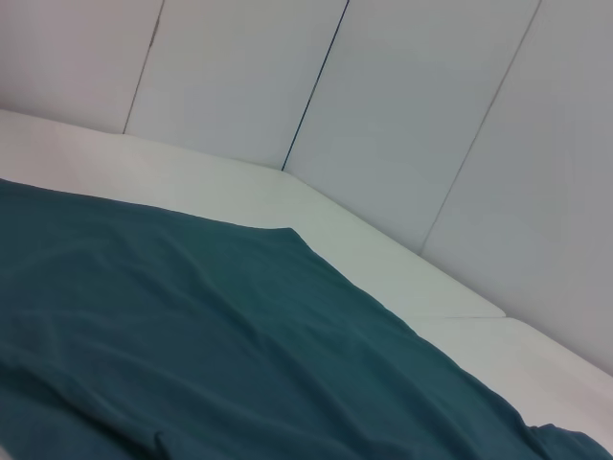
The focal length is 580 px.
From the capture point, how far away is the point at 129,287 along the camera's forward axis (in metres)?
0.49

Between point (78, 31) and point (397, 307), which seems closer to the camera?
point (397, 307)

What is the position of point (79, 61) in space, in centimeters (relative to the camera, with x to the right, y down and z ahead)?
(-33.8, -26.5, 90.3)

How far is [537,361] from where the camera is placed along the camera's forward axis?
0.74 metres

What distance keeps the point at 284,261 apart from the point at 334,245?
0.19m

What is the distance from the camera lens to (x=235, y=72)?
3.601 feet

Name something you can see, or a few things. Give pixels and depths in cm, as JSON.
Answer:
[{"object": "shirt", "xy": [192, 327], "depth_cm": 46.7}]

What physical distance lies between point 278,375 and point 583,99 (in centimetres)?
69.5

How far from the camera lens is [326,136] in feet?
4.00

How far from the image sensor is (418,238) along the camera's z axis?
1.06m

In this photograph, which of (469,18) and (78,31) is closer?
(78,31)

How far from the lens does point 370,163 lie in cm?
114.1

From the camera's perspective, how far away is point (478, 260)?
976mm

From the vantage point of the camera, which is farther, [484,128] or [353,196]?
[353,196]

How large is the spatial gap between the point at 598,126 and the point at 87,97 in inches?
30.67

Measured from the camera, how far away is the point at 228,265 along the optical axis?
0.62 meters

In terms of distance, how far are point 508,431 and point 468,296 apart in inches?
16.29

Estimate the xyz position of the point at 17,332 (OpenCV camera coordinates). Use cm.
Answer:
(-18.0, 6.2, 37.4)
